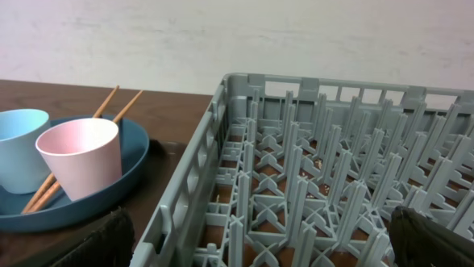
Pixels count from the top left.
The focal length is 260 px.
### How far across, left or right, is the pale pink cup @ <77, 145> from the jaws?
left 20.9cm

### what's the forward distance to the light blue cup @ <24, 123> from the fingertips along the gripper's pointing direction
21.8cm

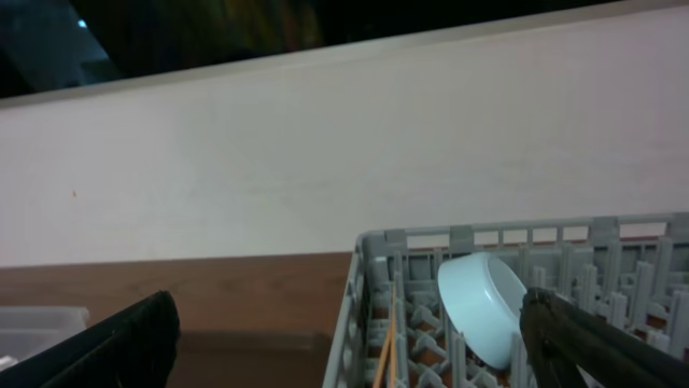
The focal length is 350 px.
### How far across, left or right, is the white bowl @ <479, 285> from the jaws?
right 13.3cm

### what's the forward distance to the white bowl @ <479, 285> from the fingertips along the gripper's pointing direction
19.9cm

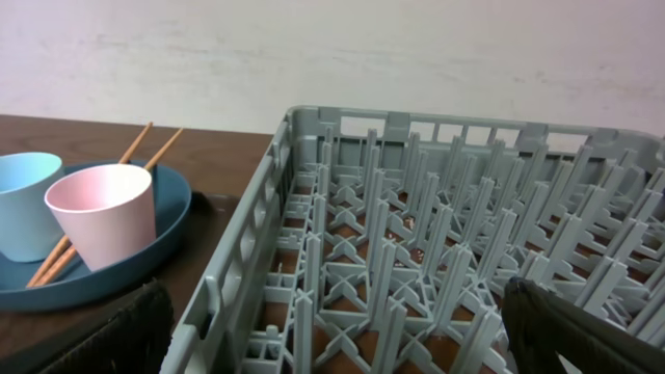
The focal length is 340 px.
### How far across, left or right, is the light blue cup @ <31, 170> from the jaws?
left 28.1cm

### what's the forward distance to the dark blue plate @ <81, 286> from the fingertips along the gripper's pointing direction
12.3cm

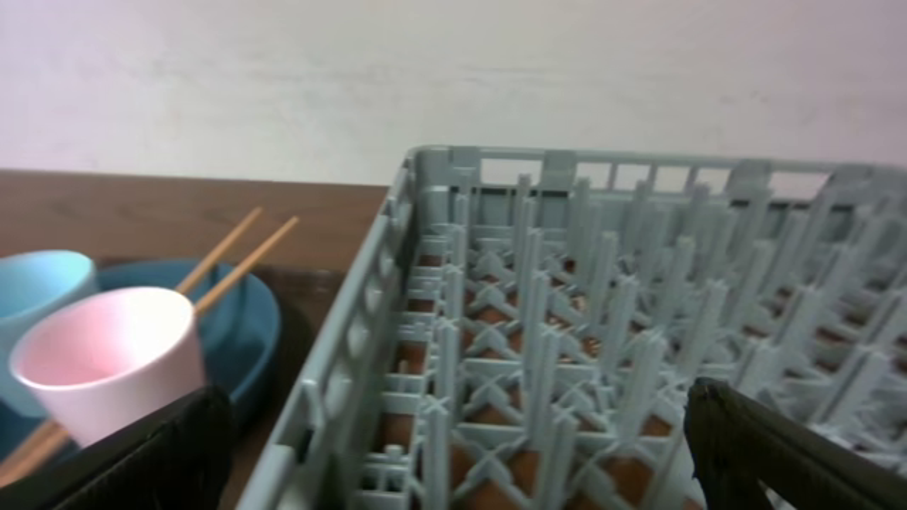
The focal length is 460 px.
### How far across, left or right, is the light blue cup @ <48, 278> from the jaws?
left 25.3cm

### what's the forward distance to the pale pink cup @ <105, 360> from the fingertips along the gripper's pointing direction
13.1cm

